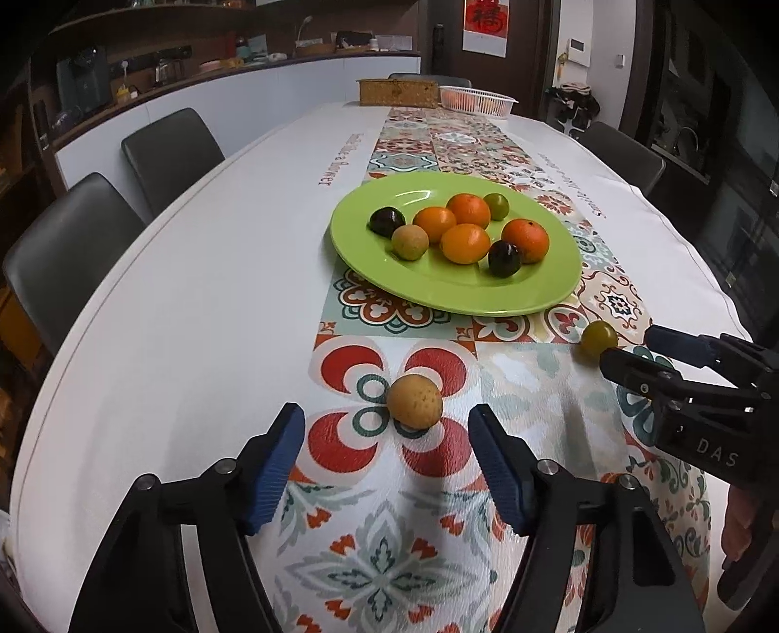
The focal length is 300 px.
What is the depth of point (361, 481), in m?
0.13
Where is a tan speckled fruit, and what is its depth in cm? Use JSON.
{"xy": [415, 400], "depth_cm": 13.4}
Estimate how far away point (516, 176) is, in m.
0.37
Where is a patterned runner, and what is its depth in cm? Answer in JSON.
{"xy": [390, 560], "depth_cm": 10.5}
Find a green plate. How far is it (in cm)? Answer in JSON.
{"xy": [550, 297], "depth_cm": 17.9}
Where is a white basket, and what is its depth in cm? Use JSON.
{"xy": [480, 101], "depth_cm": 69.3}
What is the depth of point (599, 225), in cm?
29.6
